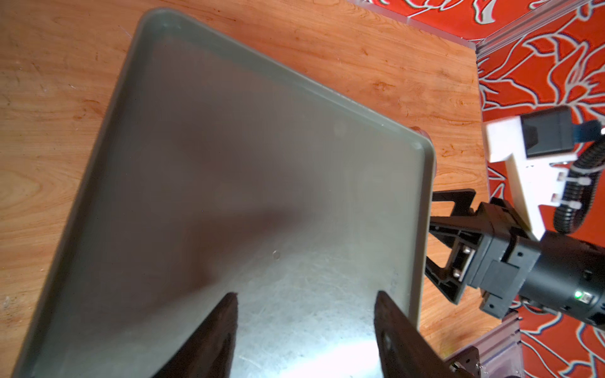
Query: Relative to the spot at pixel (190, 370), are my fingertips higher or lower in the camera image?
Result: higher
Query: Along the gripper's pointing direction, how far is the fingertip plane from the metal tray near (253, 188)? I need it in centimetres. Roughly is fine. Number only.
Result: 5
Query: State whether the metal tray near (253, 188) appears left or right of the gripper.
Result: left
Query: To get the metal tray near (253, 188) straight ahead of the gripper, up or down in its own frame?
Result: up
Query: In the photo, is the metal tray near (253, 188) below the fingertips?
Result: no
